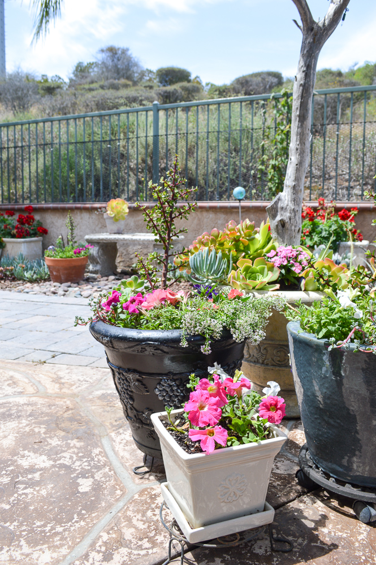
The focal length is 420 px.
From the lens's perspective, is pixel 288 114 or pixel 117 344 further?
pixel 288 114

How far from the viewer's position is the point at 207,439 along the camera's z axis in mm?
1172

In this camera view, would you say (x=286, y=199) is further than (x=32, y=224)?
No

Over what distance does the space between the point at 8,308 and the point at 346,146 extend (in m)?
9.26

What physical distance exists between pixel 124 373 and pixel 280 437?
2.12 feet

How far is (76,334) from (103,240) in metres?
2.94

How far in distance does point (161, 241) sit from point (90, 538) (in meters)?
1.26

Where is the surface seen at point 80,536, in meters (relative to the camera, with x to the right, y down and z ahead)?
(-0.34, 0.81, 1.35)

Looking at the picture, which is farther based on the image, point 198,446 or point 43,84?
point 43,84

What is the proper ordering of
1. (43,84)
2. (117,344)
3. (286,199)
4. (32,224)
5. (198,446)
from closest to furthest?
1. (198,446)
2. (117,344)
3. (286,199)
4. (32,224)
5. (43,84)

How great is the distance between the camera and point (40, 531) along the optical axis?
1372mm

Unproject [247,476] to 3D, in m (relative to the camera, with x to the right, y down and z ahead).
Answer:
(0.18, 0.57, 1.24)

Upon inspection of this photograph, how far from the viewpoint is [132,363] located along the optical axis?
5.14ft

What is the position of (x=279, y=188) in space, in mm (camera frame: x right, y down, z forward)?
(1325, -1361, 6094)

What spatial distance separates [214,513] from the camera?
1215 millimetres

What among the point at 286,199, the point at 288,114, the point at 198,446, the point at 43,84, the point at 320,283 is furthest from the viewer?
the point at 43,84

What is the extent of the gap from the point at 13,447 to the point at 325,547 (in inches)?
52.6

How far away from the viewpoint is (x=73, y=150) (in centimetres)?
917

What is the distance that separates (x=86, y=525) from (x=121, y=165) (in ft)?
30.3

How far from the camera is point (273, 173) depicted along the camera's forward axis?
239 inches

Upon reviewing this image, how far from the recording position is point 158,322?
163cm

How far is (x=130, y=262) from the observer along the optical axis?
714 centimetres

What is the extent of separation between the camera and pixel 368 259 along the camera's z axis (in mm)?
4871
